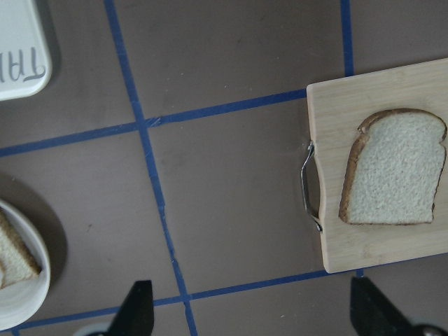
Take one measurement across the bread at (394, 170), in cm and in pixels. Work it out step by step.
Real size ≈ 13.3 cm
Endpoints: (385, 223), (405, 108)
Size in pixels = √((405 − 385)² + (223 − 108)²) = 117 px
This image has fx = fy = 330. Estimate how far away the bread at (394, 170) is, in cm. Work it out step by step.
Distance = focal length × real size ÷ size in pixels = 330 × 13.3 ÷ 117 = 37.5 cm
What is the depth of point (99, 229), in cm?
40.5
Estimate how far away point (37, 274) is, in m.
0.401
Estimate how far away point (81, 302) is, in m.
0.438
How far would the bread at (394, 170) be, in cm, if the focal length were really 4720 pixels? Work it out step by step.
Distance = focal length × real size ÷ size in pixels = 4720 × 13.3 ÷ 117 = 536.5 cm
